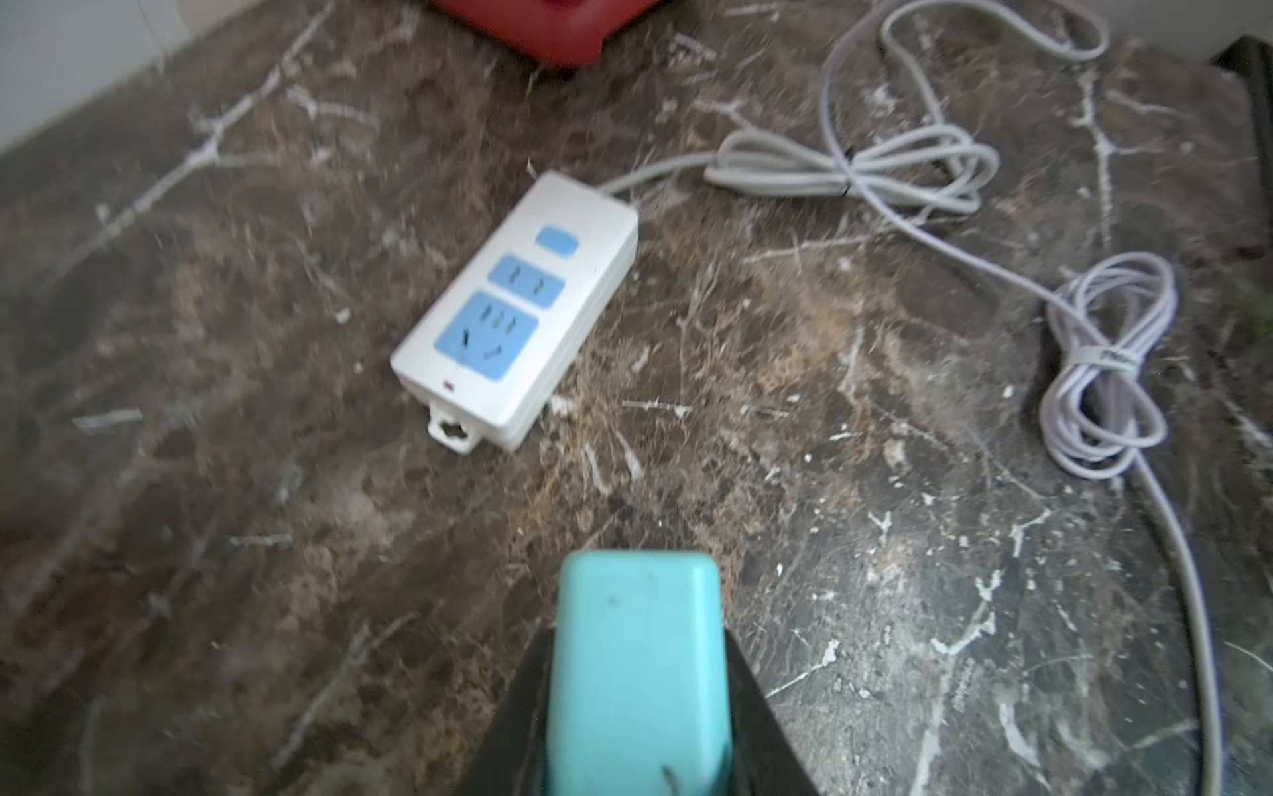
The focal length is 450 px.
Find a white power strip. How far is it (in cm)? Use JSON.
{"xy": [484, 357], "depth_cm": 18.9}
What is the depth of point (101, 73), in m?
0.310
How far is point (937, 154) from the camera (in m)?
0.261
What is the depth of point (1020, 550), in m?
0.202
